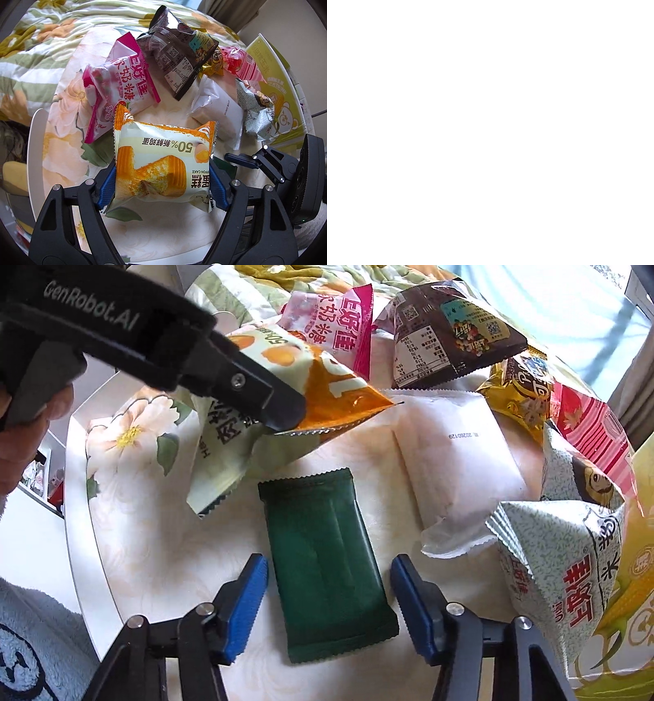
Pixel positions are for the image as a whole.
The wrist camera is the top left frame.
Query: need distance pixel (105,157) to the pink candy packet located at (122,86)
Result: They're about 3.2 inches apart.
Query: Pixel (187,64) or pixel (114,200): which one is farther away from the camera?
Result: The more distant is pixel (187,64).
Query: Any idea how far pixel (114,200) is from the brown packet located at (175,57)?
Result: Estimated: 6.5 inches.
